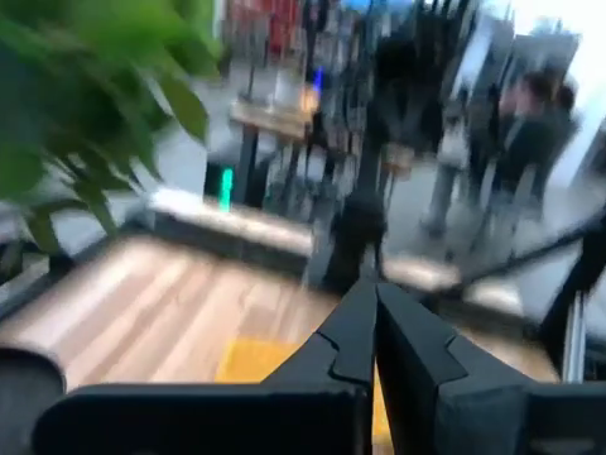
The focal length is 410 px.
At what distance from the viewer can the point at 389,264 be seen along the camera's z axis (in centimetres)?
71.6

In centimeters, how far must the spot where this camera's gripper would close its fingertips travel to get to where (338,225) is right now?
56.0

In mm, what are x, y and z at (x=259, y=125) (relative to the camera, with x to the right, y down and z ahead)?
(-164, -392, 1608)

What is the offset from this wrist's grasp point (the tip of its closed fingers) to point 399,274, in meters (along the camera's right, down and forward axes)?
(0.147, 0.062, 0.590)

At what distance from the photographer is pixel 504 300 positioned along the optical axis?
71.3 cm

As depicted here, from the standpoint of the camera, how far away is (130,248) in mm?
672

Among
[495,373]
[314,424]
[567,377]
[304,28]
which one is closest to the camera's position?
[314,424]

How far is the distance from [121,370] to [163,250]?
248mm

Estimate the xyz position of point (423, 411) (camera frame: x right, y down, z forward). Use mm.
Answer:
(19, 29, 63)

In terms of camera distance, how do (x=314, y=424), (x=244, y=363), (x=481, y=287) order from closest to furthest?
(x=314, y=424)
(x=244, y=363)
(x=481, y=287)

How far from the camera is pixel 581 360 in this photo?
0.569 meters

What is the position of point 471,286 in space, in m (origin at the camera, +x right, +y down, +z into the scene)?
(0.284, 0.099, 0.663)

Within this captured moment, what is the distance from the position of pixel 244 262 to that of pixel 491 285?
468 mm

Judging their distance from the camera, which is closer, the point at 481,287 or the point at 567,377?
the point at 567,377

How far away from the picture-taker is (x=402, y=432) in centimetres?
7.6

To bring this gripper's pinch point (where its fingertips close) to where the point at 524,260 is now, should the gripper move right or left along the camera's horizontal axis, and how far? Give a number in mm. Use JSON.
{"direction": "right", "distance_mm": 319}

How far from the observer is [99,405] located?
0.036 meters

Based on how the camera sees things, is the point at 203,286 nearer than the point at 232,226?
Yes

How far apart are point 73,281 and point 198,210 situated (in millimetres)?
263

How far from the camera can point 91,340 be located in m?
0.494

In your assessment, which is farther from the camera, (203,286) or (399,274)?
(399,274)

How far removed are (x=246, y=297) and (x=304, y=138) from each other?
110.4 cm

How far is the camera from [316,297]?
649 millimetres

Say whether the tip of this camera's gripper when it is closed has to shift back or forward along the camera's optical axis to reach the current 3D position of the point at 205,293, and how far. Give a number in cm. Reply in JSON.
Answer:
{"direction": "forward", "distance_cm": 50.1}

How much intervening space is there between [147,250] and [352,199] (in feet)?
1.102

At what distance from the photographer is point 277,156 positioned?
1831 millimetres

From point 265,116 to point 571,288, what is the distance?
1291 mm
